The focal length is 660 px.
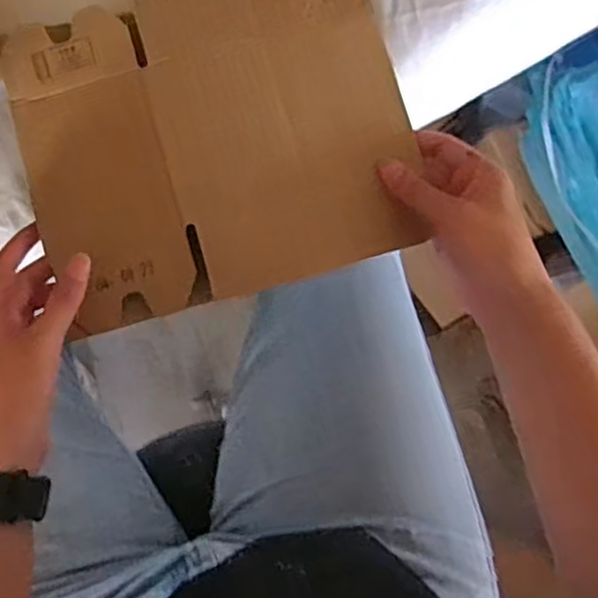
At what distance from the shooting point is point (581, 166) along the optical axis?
0.83 m

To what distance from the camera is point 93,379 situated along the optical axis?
1018 mm

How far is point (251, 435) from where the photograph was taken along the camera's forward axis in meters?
0.57

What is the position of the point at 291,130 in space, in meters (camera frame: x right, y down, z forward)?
(-0.008, -0.113, 0.434)

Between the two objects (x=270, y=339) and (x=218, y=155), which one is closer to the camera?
(x=218, y=155)

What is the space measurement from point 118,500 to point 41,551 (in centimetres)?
7.2

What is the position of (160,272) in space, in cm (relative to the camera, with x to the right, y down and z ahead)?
(-8.9, -1.7, 40.4)

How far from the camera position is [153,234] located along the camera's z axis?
15.90 inches

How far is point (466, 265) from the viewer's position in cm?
44.2

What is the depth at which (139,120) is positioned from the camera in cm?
40.0

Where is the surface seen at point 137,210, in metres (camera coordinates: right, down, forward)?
(-0.104, -0.057, 0.402)

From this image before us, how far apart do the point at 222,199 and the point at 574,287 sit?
29.10 inches

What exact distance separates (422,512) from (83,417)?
26.8cm

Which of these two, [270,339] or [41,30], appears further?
[270,339]

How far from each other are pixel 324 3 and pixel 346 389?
0.30 m

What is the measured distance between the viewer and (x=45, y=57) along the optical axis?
0.39 metres

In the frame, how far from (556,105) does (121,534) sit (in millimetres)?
682

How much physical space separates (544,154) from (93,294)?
67.0 centimetres

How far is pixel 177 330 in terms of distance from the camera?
1.03 m

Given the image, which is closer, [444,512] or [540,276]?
[540,276]

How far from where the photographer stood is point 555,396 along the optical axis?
0.43 metres
